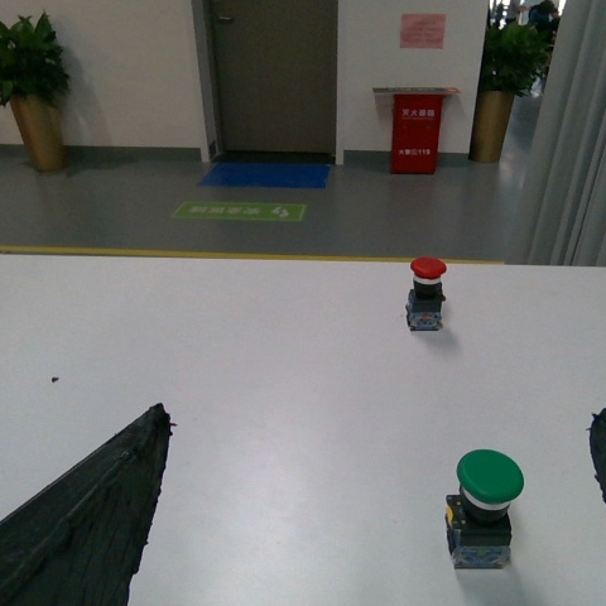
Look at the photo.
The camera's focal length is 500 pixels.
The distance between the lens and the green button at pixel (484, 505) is 284 mm.
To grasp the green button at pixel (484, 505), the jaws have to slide right.
